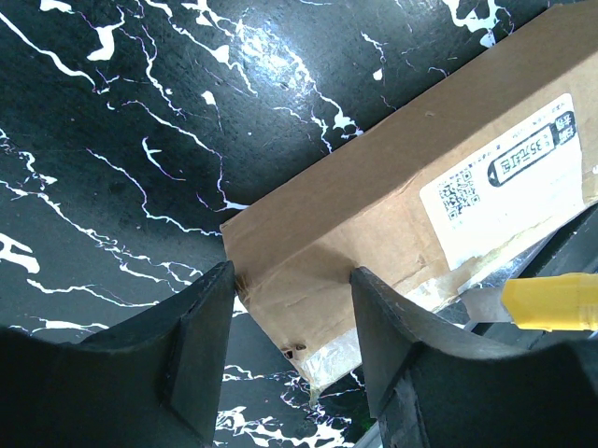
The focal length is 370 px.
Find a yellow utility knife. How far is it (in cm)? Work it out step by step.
Pixel: (562, 302)
Edge pixels: (529, 278), (529, 329)
Size in pixels = 329 - 278 = 51 px
True size ≈ 2.1 cm
Depth = focal length · true size / size in pixels = 370 · 2.1 / 51 = 15.2 cm
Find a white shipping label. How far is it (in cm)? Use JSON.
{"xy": [518, 182], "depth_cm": 15.5}
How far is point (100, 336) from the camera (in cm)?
7.5
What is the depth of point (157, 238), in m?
0.195
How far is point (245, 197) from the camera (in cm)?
20.1
